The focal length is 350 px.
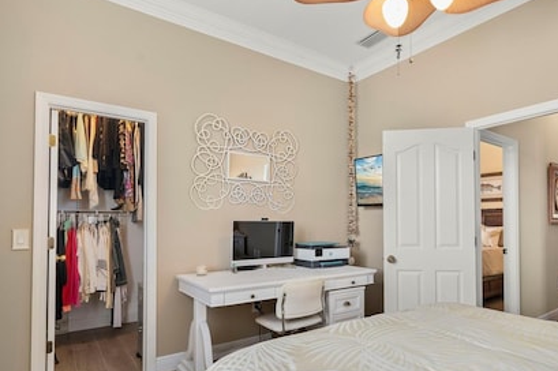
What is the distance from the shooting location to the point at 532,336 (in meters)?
1.12

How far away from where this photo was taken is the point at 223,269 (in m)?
3.11

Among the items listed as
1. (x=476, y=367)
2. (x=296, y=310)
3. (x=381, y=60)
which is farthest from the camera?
(x=381, y=60)

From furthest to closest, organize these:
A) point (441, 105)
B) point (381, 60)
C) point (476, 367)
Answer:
point (381, 60), point (441, 105), point (476, 367)

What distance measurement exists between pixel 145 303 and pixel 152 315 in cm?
11

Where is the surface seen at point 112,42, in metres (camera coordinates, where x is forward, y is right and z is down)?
(2.87, -1.15, -1.00)

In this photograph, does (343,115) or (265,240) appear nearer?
(265,240)

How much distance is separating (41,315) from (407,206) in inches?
106

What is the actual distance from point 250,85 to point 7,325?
246 cm

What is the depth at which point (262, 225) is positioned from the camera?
312cm

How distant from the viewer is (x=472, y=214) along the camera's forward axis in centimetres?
255

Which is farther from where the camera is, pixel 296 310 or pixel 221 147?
pixel 221 147

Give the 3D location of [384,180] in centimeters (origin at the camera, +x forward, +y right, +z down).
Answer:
(300, 95, -4)

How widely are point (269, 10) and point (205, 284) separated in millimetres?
2206

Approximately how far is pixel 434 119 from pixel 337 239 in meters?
1.56

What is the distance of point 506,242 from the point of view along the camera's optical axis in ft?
10.5

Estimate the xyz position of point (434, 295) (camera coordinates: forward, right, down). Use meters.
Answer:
(2.62, 1.28, 0.90)

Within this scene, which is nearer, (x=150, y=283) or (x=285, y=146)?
(x=150, y=283)

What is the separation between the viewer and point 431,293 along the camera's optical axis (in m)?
2.63

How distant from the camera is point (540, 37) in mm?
2261

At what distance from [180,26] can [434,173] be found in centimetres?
238

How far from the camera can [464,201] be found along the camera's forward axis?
2591mm

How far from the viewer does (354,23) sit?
10.1 ft
